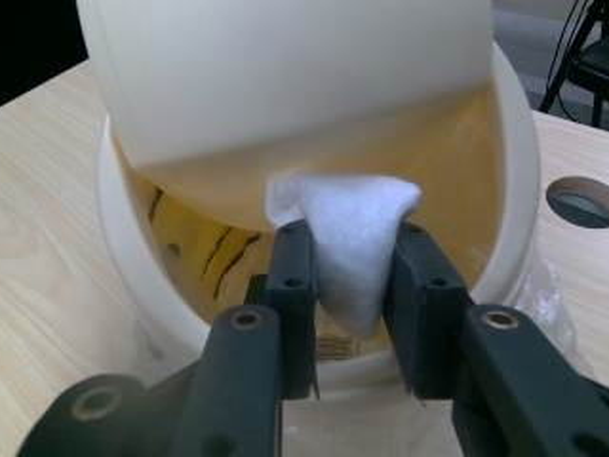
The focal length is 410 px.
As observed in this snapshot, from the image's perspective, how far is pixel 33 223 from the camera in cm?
34.0

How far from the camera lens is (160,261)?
0.10 metres

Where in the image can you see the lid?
[290, 77]

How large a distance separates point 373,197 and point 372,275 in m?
0.02

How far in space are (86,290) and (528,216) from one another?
0.28m

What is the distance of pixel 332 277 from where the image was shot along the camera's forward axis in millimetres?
95

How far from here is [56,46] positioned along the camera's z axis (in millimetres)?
619

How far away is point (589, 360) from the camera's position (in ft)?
0.71

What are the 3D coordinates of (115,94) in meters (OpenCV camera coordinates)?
(-0.041, -0.029, 0.090)

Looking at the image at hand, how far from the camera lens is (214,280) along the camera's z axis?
0.659 ft

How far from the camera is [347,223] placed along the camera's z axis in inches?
3.76

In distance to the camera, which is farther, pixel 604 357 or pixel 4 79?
pixel 4 79

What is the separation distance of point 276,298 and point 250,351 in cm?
1.4

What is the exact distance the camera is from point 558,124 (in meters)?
0.34

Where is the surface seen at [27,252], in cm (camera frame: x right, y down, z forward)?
(-21.4, 1.8, 32.0)

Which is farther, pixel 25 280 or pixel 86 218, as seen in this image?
pixel 86 218

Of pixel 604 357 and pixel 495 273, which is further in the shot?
pixel 604 357

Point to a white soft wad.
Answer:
(347, 233)
